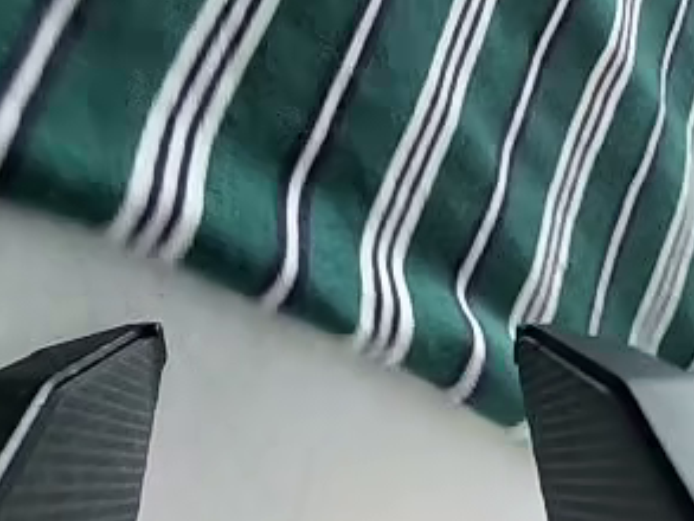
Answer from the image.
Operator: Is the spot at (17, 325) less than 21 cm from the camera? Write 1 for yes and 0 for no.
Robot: 1
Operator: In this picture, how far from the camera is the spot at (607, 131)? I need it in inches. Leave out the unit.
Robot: 6.3
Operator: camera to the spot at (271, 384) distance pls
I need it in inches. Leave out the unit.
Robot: 4.5
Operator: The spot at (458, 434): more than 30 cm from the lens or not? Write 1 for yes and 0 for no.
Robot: 0
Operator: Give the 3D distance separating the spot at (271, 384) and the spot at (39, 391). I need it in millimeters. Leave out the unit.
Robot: 48
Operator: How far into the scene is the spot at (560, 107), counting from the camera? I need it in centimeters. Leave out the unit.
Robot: 15.2
